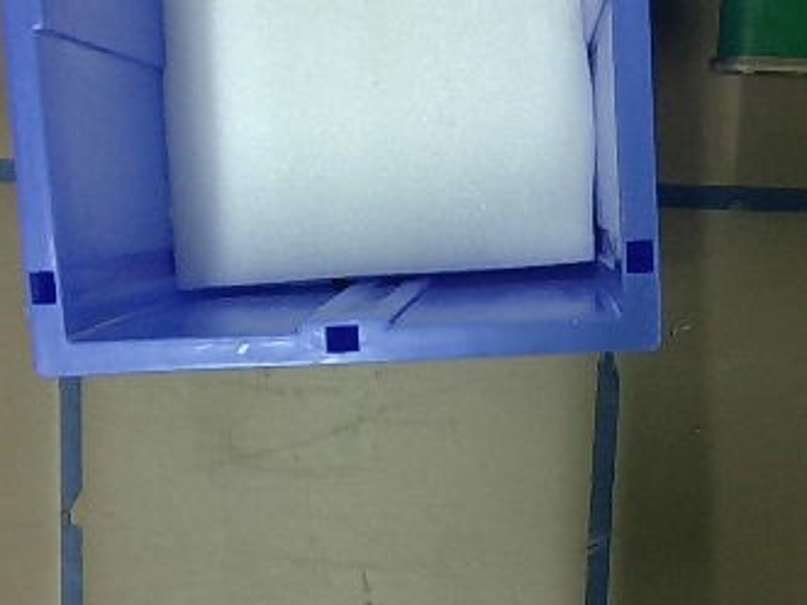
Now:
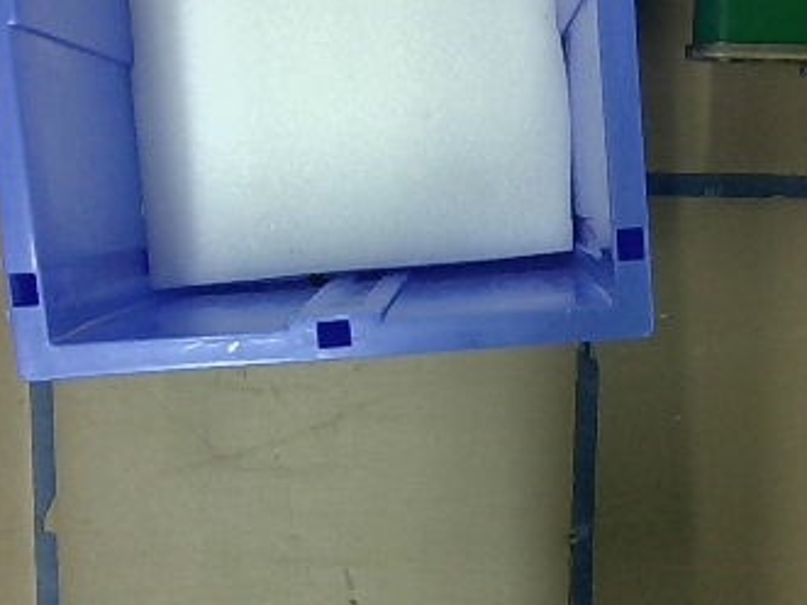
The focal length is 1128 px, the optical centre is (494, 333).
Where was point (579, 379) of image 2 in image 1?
[599, 390]
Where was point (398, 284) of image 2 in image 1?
[416, 290]
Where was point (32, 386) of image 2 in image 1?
[62, 382]
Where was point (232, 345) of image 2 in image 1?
[242, 347]
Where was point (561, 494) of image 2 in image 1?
[580, 504]
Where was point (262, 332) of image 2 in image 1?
[271, 335]
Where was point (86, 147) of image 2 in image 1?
[113, 149]
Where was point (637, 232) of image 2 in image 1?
[647, 245]
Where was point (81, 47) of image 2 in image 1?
[111, 51]
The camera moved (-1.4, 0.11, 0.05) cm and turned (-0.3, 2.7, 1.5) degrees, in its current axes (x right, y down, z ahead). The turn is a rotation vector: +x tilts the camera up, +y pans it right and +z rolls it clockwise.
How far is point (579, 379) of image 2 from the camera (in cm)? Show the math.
Same point in image 1: (599, 390)
Lens distortion: small
With the camera's turn undone = (599, 390) rotated by (0.3, -2.7, -1.5) degrees = (547, 382)
Disparity in x = 547 − 579 = -32 px
Pixels from centre = 547 − 494 = 53 px
Depth = (focal length × move right − pixels from centre × move ahead) ÷ disparity = (1128 × (-1.4) − 53 × 0.05) ÷ (-32) = (-1579.2 − 2.65) ÷ (-32) = -1581.85 ÷ (-32) = 49.4 cm
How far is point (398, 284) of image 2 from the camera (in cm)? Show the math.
Same point in image 1: (416, 290)
Lens distortion: small
With the camera's turn undone = (416, 290) rotated by (0.3, -2.7, -1.5) degrees = (361, 287)
Disparity in x = 361 − 398 = -37 px
Pixels from centre = 361 − 494 = -133 px
Depth = (focal length × move right − pixels from centre × move ahead) ÷ disparity = (1128 × (-1.4) − (-133) × 0.05) ÷ (-37) = (-1579.2 − (-6.65)) ÷ (-37) = -1572.55 ÷ (-37) = 42.5 cm
